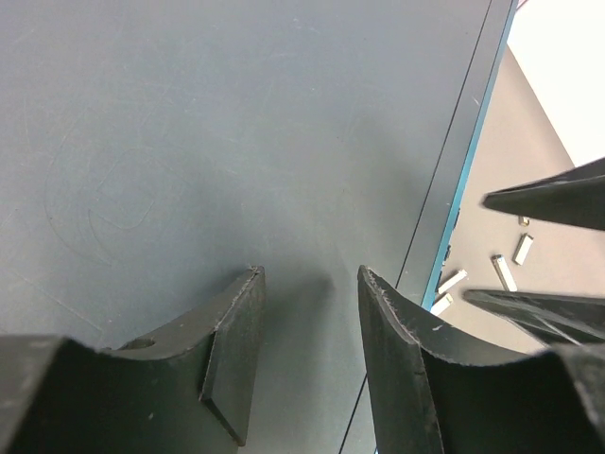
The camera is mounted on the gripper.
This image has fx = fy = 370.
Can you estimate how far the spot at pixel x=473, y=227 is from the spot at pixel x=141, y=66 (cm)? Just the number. 54.3
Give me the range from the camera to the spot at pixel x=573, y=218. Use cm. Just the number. 20.8
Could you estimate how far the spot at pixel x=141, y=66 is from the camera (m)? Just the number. 0.156
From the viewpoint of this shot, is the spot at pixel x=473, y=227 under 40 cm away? no
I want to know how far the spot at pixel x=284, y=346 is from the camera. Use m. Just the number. 0.151
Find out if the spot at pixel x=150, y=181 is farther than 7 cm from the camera yes
